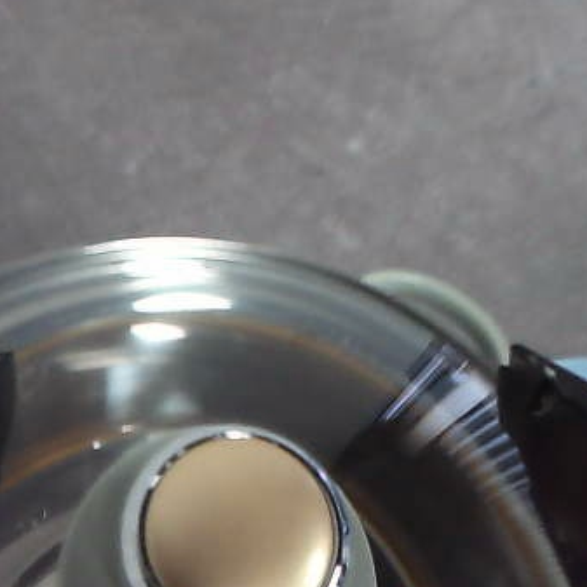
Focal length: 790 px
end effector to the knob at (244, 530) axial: 0.01 m
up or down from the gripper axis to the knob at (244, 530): down
